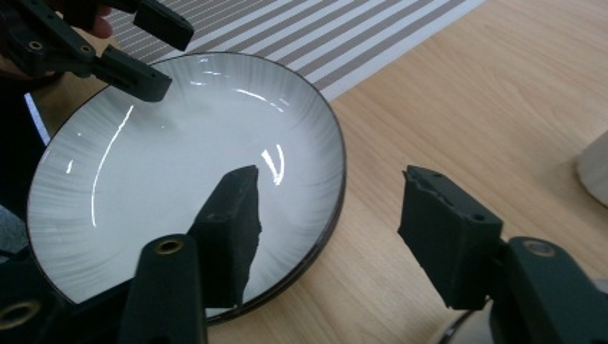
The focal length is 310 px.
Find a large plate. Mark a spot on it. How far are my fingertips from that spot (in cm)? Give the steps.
Where the fingertips would meet: at (327, 189), depth ≈ 11.2 cm
Large plate: at (138, 159), depth ≈ 21.6 cm
Forward = object depth − fingertip depth = 21.6 − 11.2 = 10.4 cm
Right of the fingertips ≈ -12.3 cm
Down from the fingertips ≈ -1.4 cm
Straight-line distance = √(forward² + right² + down²) = √(10.4² + (-12.3)² + (-1.4)²) = 16.2 cm
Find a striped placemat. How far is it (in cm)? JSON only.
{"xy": [334, 39], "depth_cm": 30.3}
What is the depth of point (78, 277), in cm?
16.1
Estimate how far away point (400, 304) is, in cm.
17.9
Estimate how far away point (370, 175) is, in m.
0.22
